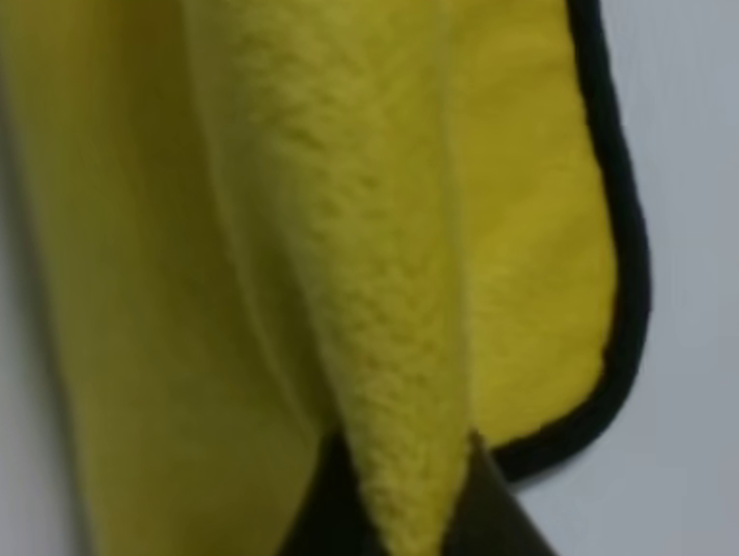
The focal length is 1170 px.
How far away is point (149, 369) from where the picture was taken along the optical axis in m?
0.217

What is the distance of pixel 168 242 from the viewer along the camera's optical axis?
21.4cm

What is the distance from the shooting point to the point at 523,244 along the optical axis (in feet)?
0.853

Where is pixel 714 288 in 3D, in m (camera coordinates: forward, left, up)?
(0.295, -0.086, -0.003)

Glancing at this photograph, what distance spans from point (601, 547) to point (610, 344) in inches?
1.89

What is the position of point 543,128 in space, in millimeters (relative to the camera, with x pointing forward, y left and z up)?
(269, -40, 34)

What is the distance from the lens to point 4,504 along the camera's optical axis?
21.8 centimetres

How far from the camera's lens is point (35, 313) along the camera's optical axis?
227mm

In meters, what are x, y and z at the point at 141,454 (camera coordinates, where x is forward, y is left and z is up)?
(0.219, 0.042, -0.032)

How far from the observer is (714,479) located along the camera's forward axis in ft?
0.954

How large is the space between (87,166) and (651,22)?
151mm

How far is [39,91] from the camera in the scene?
0.717 feet

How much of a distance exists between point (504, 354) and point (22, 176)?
0.107m

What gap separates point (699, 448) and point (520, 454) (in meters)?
0.060

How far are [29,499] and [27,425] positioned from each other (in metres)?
0.014

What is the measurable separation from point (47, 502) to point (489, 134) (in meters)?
0.121

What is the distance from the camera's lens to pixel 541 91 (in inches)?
10.62

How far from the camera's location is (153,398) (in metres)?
0.217
